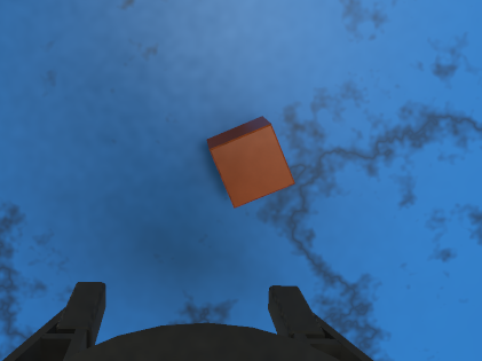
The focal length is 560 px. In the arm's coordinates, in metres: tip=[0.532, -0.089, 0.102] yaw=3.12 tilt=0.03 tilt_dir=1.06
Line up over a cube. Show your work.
Cube: at (250, 162)
Where the gripper would land: (186, 218)
Offset right in the image ≈ 0.023 m
Offset up in the image ≈ 0.030 m
Image right, in the arm's axes = (cos(yaw), sin(yaw)) = (cos(3.12), sin(3.12)) = (-1.000, 0.022)
Image up, in the arm's axes = (-sin(yaw), cos(yaw)) = (-0.022, -1.000)
Move = offset right × image right + offset up × image up = 0.023 × (-1.000, 0.022) + 0.030 × (-0.022, -1.000) = (-0.024, -0.029) m
New position = tip + move = (0.532, -0.089) + (-0.024, -0.029) = (0.508, -0.118) m
Distance to move = √((-0.024)² + (-0.029)²) = 0.038 m
Lined up already (within 0.02 m)? 0.038 ≥ 0.02, so no
